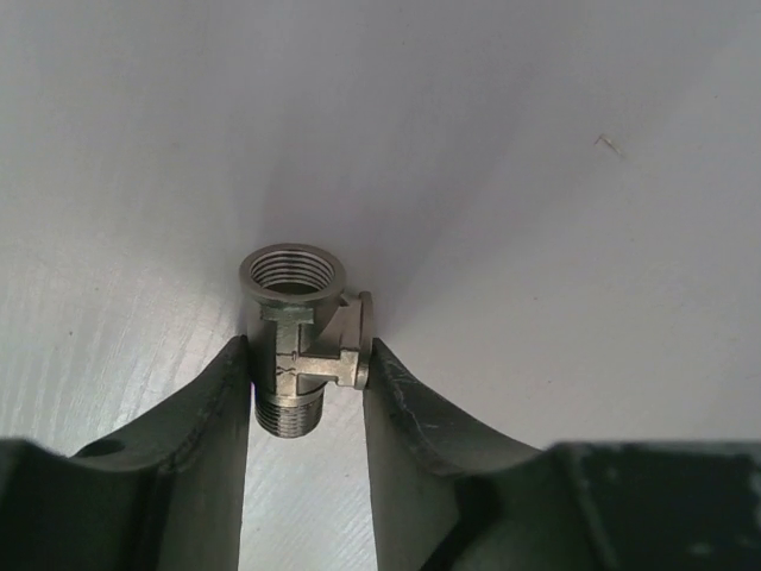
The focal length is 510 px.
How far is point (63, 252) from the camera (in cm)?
13.2
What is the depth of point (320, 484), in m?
0.182
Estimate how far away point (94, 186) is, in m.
0.123
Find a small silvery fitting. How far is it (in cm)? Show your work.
Pixel: (309, 321)
Endpoints: (251, 345), (373, 330)
Span in the image = sqrt((373 - 251)^2 + (345 - 330)^2) = 123 px
Real span: about 3.1 cm
Depth = focal length * real span / span in the image = 510 * 3.1 / 123 = 12.9 cm
